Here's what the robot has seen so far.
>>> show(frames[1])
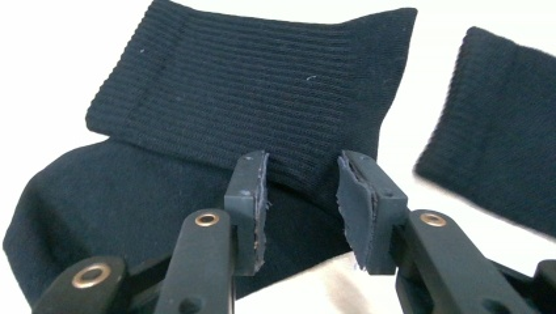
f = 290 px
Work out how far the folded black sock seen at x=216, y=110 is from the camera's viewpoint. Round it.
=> approx. 13 centimeters
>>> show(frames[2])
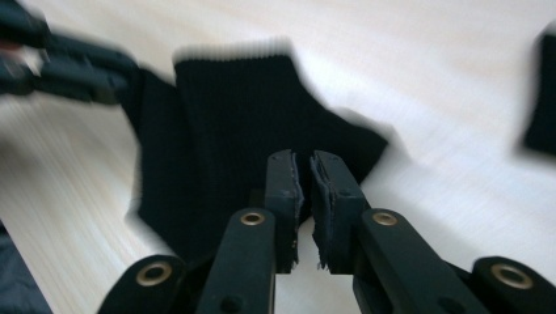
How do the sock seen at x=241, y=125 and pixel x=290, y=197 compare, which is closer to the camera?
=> pixel x=290, y=197
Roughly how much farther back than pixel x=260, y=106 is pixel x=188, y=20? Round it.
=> approx. 5 centimeters
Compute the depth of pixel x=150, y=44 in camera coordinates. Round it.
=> approx. 22 centimeters
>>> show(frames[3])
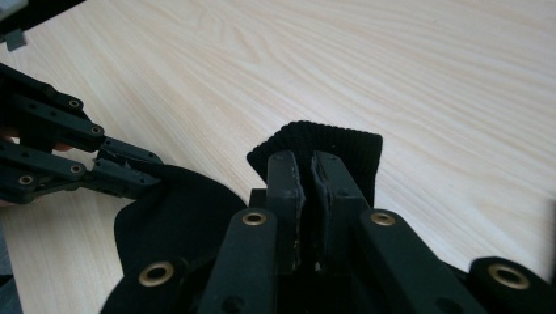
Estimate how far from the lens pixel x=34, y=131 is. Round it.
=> approx. 17 centimeters
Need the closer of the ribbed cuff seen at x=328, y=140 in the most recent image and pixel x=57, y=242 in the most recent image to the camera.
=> the ribbed cuff seen at x=328, y=140 in the most recent image
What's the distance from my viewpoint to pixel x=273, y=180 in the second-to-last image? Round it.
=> approx. 8 centimeters
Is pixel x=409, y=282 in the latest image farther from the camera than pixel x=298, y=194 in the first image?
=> no
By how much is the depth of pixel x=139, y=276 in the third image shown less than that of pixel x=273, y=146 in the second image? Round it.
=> 10 centimeters
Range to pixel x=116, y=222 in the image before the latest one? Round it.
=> approx. 17 centimeters
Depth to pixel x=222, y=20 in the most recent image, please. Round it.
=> approx. 31 centimeters
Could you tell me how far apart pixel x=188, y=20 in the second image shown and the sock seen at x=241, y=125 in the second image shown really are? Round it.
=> approx. 11 centimeters
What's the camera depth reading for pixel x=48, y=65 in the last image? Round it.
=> approx. 32 centimeters
